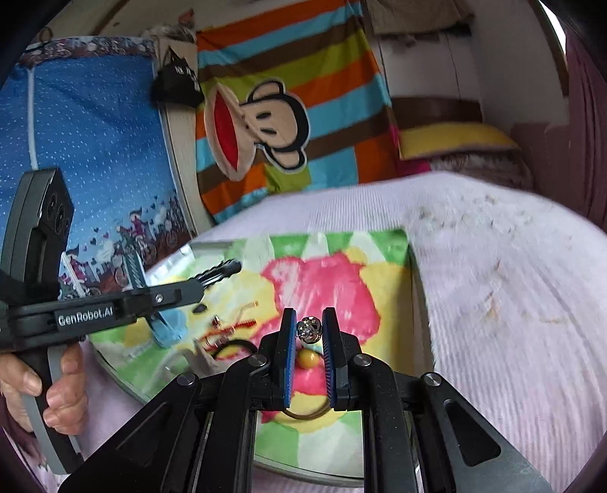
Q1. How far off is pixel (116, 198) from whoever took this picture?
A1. The depth is 735 millimetres.

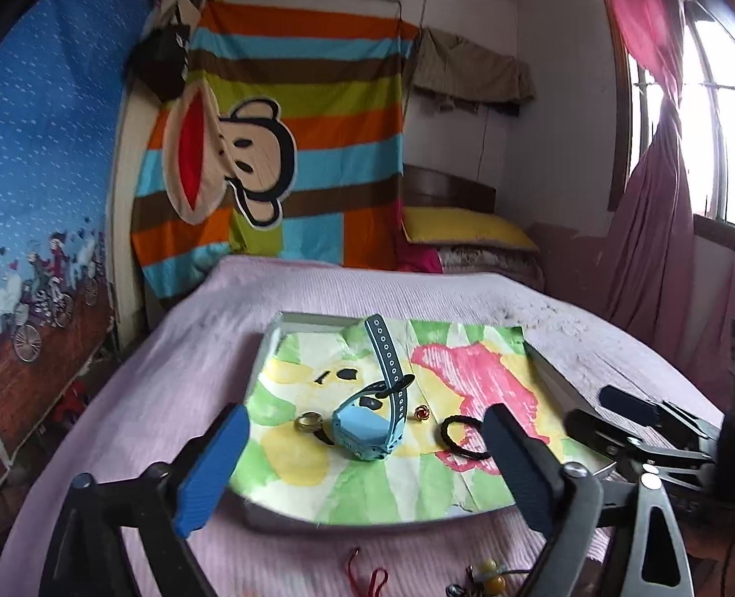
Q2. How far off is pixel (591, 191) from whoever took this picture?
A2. The depth is 1079 millimetres.

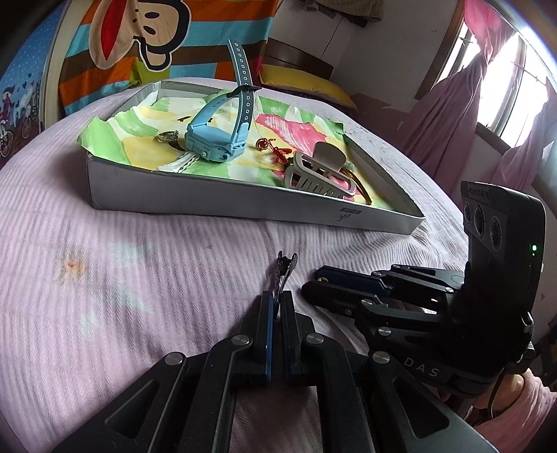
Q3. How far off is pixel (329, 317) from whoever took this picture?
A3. The depth is 122 millimetres.

